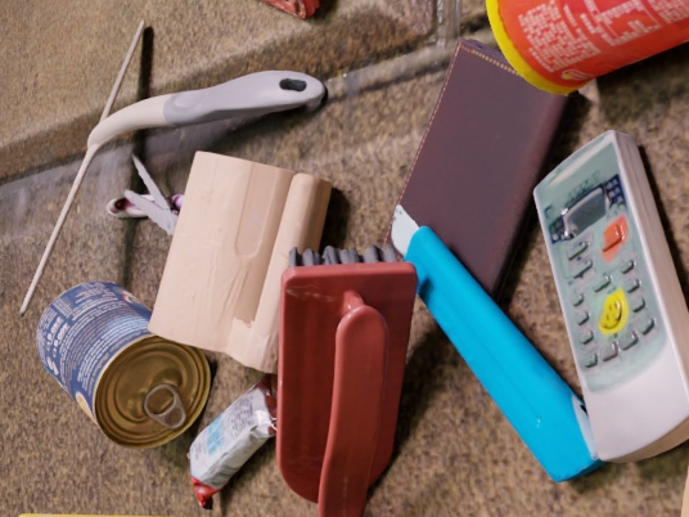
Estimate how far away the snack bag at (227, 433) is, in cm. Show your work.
Edge pixels: (275, 388), (191, 484)
Physical size ≈ 7.4 cm
Size in pixels = √((275 − 191)² + (484 − 388)²) = 128 px
Focal length ≈ 1180 px
Distance from the camera = focal length × physical size / size in pixels = 1180 × 7.4 / 128 = 68.2 cm
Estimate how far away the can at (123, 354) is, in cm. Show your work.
Edge pixels: (57, 296), (188, 428)
Physical size ≈ 12.0 cm
Size in pixels = √((188 − 57)² + (428 − 296)²) = 186 px
Distance from the camera = focal length × physical size / size in pixels = 1180 × 12.0 / 186 = 76.1 cm
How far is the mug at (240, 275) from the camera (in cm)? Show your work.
Edge pixels: (265, 164), (214, 351)
Physical size ≈ 10.7 cm
Size in pixels = √((265 − 214)² + (351 − 164)²) = 194 px
Distance from the camera = focal length × physical size / size in pixels = 1180 × 10.7 / 194 = 65.1 cm
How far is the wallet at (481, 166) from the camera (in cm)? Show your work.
Edge pixels: (461, 39), (494, 295)
Physical size ≈ 12.8 cm
Size in pixels = √((494 − 461)² + (295 − 39)²) = 258 px
Distance from the camera = focal length × physical size / size in pixels = 1180 × 12.8 / 258 = 58.5 cm
